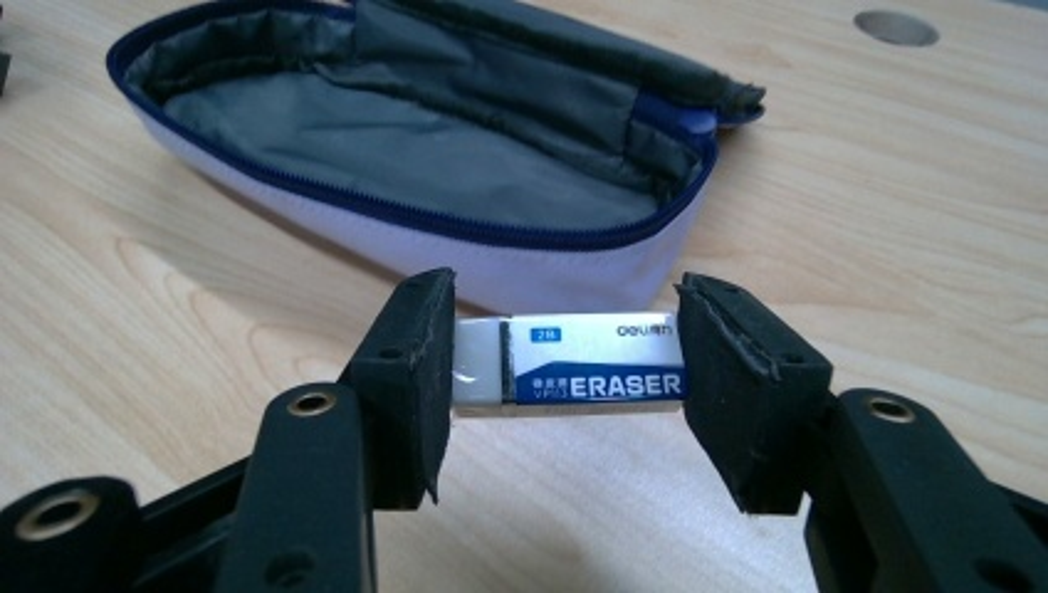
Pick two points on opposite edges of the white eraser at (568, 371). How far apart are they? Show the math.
Actual size ≈ 2.0 cm
Edges: (568, 315), (568, 413)
Size in the image = 413 - 315 = 98 px
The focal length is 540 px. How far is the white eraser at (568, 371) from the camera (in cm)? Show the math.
Distance from the camera = focal length * actual size / size in the image = 540 * 2.0 / 98 = 11.0 cm
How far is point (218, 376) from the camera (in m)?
0.17
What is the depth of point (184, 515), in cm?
6.5
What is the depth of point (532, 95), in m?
0.23
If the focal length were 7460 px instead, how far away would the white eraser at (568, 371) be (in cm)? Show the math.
Distance from the camera = focal length * actual size / size in the image = 7460 * 2.0 / 98 = 152.2 cm
